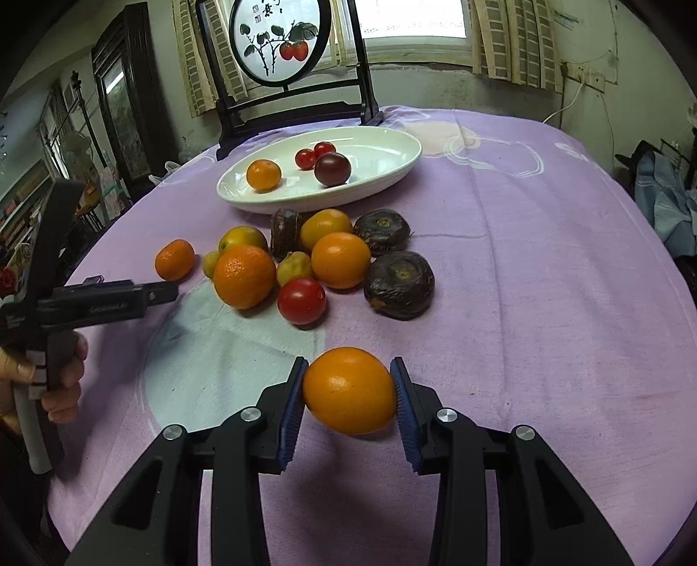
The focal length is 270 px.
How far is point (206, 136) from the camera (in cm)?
119.4
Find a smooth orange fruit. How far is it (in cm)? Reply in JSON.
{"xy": [349, 394], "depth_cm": 9.3}
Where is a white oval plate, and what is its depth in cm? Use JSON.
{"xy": [381, 156], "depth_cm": 32.4}
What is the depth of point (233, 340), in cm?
17.0
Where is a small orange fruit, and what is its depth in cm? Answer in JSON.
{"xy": [340, 256], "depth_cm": 16.8}
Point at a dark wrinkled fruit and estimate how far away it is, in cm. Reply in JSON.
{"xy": [397, 288], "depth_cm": 15.2}
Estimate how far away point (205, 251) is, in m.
0.250
